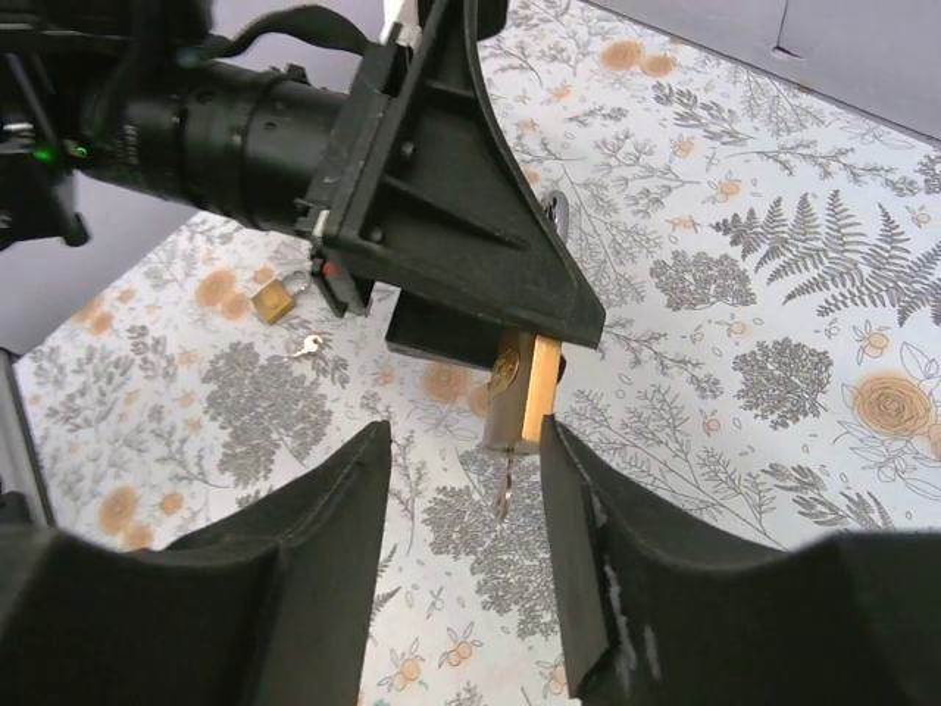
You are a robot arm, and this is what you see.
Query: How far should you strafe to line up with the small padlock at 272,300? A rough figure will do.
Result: left by 18 cm
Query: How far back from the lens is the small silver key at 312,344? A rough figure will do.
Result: approximately 50 cm
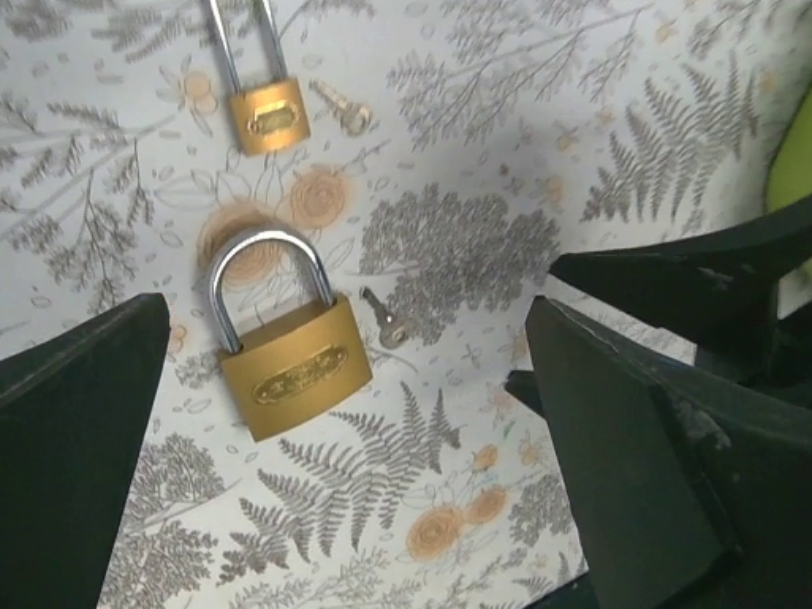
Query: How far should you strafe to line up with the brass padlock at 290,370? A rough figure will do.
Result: left by 3 cm
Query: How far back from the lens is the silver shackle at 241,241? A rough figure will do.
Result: approximately 27 cm
